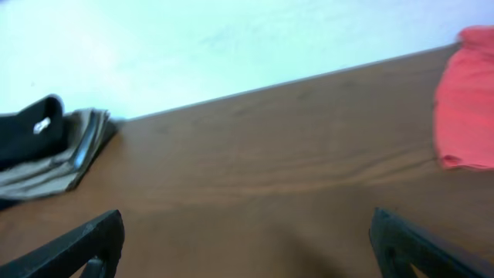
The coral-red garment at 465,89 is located 16 inches from the end effector's fingertips.
